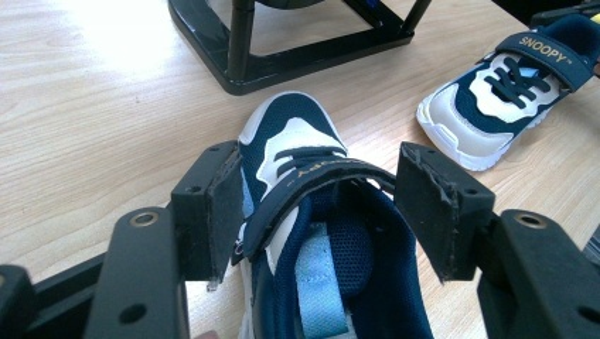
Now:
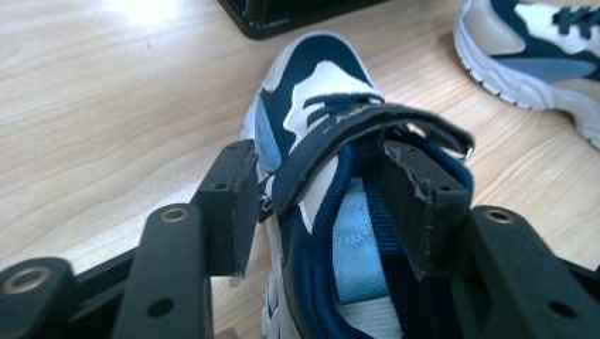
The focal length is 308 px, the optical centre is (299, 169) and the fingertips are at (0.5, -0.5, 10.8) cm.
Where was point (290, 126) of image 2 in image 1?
[262, 177]
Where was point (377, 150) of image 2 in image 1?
[332, 201]
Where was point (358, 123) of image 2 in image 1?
[315, 178]
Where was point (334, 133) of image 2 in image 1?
[296, 186]
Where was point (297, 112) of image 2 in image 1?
[269, 164]
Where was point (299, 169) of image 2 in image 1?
[266, 217]
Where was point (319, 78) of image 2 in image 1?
[289, 132]
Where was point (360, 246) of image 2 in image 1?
[323, 285]
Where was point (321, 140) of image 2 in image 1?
[286, 191]
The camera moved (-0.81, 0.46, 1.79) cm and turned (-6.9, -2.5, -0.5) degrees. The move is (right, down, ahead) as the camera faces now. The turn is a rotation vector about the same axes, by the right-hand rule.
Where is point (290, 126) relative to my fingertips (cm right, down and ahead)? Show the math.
In image 1: (262, 177)
Lens distortion: small
Without the rotation = (262, 177) rotated by (6.9, 2.5, 0.5) degrees = (276, 140)
Disparity in x = 276 − 290 = -14 px
Pixels from centre = 276 − 299 = -23 px
Depth = (focal length × move right − pixels from centre × move ahead) ÷ disparity = (308 × (-0.81) − (-23) × 1.79) ÷ (-14) = (-249.48 − (-41.17)) ÷ (-14) = -208.31 ÷ (-14) = 14.9 cm
Right of the camera = (x − centre x) × depth ÷ focal length = (290 − 299) × 14.9 ÷ 308 = -0.4 cm
Down from the camera = (y − centre y) × depth ÷ focal length = (126 − 169) × 14.9 ÷ 308 = -2.1 cm
Offset = (right, down, depth) − fingertips = (-0.4, -2.1, 14.9) − (0.5, -0.5, 10.8) = (-0.9, -1.6, 4.1) cm
Would the fingertips close on that exact spot? no
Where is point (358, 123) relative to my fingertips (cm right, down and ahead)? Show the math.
In image 1: (315, 178)
Lens distortion: small
Without the rotation = (315, 178) rotated by (6.9, 2.5, 0.5) degrees = (329, 141)
Disparity in x = 329 − 358 = -29 px
Pixels from centre = 329 − 299 = 30 px
Depth = (focal length × move right − pixels from centre × move ahead) ÷ disparity = (308 × (-0.81) − 30 × 1.79) ÷ (-29) = (-249.48 − 53.7) ÷ (-29) = -303.18 ÷ (-29) = 10.5 cm
Right of the camera = (x − centre x) × depth ÷ focal length = (358 − 299) × 10.5 ÷ 308 = 2.0 cm
Down from the camera = (y − centre y) × depth ÷ focal length = (123 − 169) × 10.5 ÷ 308 = -1.6 cm
Offset = (right, down, depth) − fingertips = (2.0, -1.6, 10.5) − (0.5, -0.5, 10.8) = (1.5, -1.1, -0.3) cm
Would the fingertips close on that exact spot? maybe
